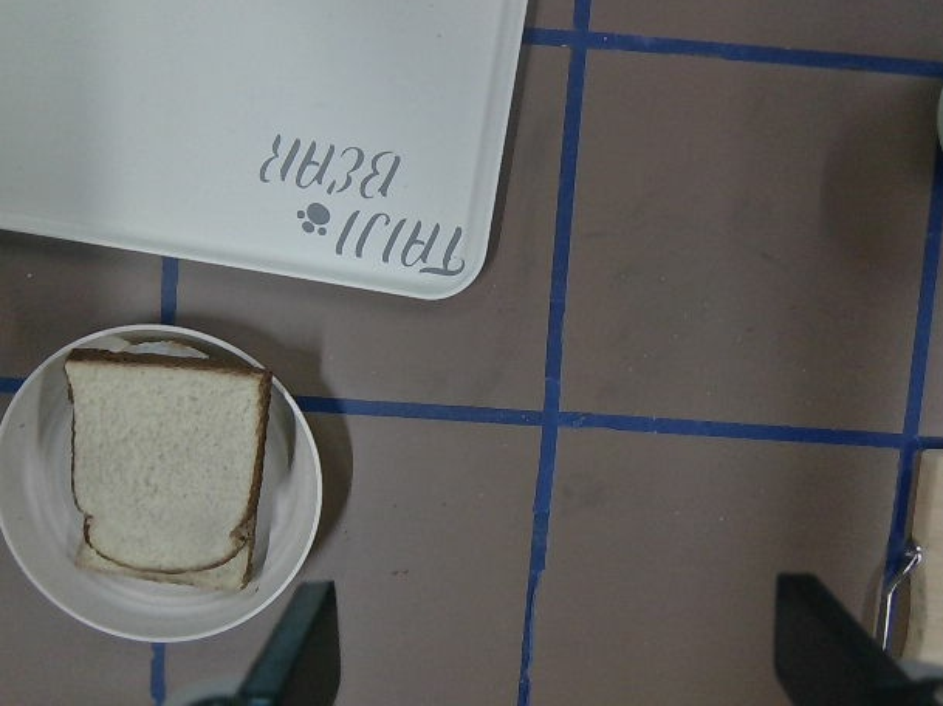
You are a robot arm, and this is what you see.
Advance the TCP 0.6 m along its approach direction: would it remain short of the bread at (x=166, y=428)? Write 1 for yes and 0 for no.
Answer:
0
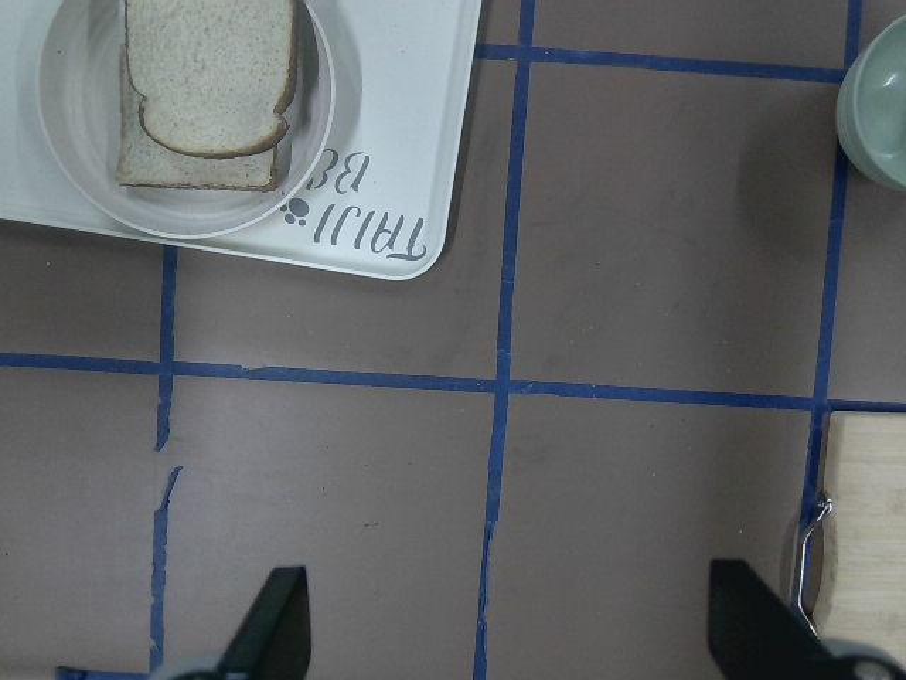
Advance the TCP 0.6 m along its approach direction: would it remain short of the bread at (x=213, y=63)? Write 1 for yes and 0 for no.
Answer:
0
